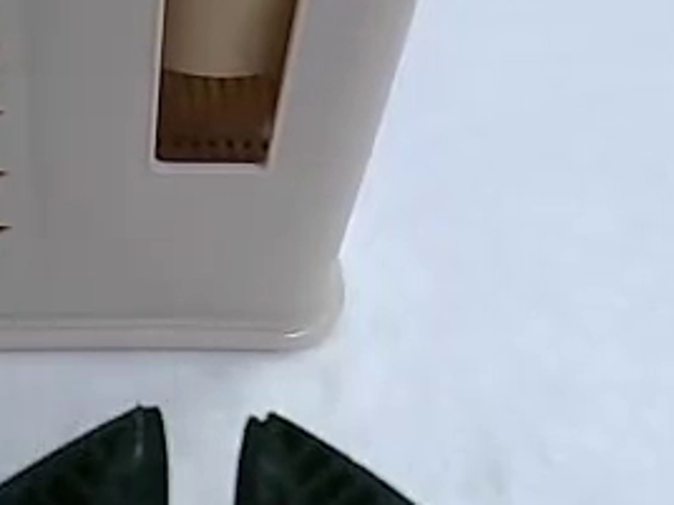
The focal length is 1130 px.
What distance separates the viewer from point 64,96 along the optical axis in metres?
0.20

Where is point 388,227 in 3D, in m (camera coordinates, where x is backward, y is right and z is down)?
(-0.293, 0.013, -0.006)

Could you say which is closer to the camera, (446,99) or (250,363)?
(250,363)

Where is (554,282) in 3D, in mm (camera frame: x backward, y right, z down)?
(-290, 54, 8)

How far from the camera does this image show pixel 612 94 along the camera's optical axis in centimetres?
34.5

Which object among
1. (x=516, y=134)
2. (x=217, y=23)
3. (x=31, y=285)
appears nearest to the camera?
(x=217, y=23)

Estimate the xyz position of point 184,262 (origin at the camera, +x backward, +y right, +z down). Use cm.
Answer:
(-23.6, -3.2, 0.2)

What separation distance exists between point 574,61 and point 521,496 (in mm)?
157

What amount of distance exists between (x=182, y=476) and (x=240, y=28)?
9.5 centimetres

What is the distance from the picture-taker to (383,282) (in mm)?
280

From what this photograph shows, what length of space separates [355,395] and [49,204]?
0.272 ft

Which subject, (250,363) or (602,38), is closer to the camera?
(250,363)

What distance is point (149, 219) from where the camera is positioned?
223 millimetres

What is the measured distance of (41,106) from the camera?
0.20 meters

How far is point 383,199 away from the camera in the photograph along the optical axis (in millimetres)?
300

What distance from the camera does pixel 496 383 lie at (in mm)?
265

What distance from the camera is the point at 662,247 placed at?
30.4cm

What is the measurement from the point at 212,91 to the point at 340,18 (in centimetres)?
2.9

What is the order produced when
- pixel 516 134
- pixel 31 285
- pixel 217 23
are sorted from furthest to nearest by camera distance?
pixel 516 134 > pixel 31 285 > pixel 217 23

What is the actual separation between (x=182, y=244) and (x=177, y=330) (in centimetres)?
2.8

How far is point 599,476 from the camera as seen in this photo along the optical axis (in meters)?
0.25

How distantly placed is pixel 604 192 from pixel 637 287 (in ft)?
0.11

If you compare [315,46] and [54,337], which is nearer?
[315,46]
